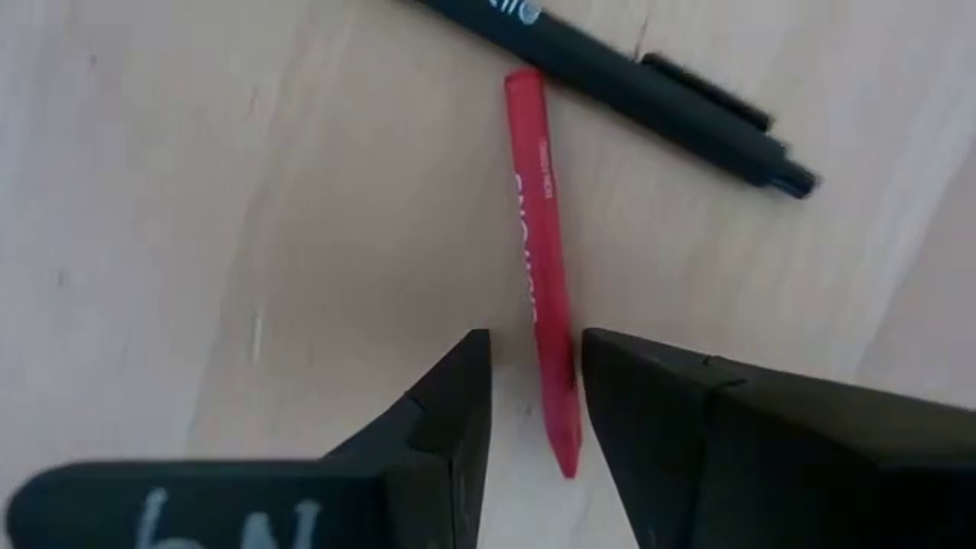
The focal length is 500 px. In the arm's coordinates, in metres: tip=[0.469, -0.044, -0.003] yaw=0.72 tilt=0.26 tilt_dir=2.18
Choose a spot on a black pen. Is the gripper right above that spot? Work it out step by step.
Black pen: at (612, 69)
Where the gripper would land: (533, 355)
Gap right in the picture ~ 0.015 m
Gap up in the picture ~ 0.060 m
Picture right, in the arm's axes = (cos(yaw), sin(yaw)) = (cos(0.72), sin(0.72)) = (0.752, 0.659)
Picture up, in the arm's axes = (-sin(yaw), cos(yaw)) = (-0.659, 0.752)
Move = gap right * picture right + gap up * picture up = 0.015 * (0.752, 0.659) + 0.060 * (-0.659, 0.752) = (-0.028, 0.055) m
Goal = tip + move = (0.469, -0.044) + (-0.028, 0.055) = (0.441, 0.011) m
Distance to move = sqrt((-0.028)**2 + 0.055**2) = 0.062 m
Lined up (within 0.02 m)? 0.062 >= 0.02, so no
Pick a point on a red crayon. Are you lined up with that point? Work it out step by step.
Red crayon: at (540, 261)
Where the gripper would land: (533, 355)
Gap right in the picture ~ 0.001 m
Gap up in the picture ~ 0.022 m
Picture right, in the arm's axes = (cos(yaw), sin(yaw)) = (cos(0.72), sin(0.72)) = (0.752, 0.659)
Picture up, in the arm's axes = (-sin(yaw), cos(yaw)) = (-0.659, 0.752)
Move = gap right * picture right + gap up * picture up = 0.001 * (0.752, 0.659) + 0.022 * (-0.659, 0.752) = (-0.014, 0.017) m
Goal = tip + move = (0.469, -0.044) + (-0.014, 0.017) = (0.455, -0.027) m
Distance to move = sqrt((-0.014)**2 + 0.017**2) = 0.022 m
Lined up (within 0.02 m)? 0.022 >= 0.02, so no
